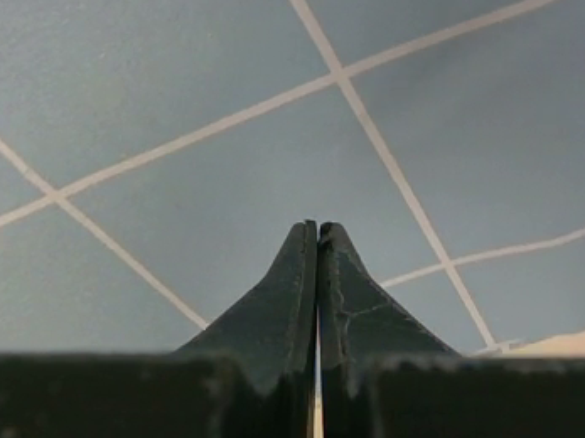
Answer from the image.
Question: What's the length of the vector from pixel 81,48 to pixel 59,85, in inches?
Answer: 0.5

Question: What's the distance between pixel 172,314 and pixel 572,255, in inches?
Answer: 5.1

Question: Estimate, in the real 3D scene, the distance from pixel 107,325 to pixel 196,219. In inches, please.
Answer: 2.4

